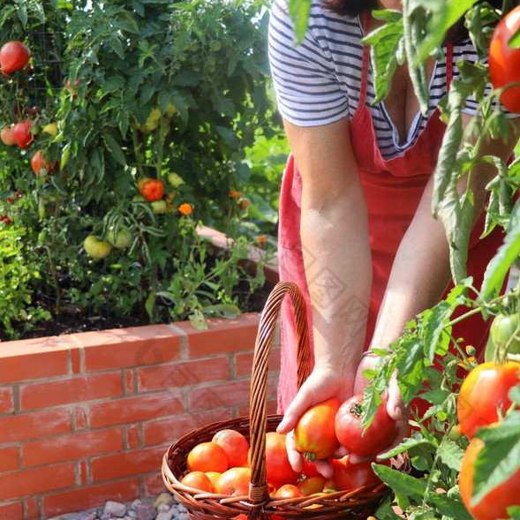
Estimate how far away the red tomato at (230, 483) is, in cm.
109.1
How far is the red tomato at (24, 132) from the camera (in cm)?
235.5
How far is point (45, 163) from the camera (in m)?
2.311
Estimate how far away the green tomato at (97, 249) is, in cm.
225.8
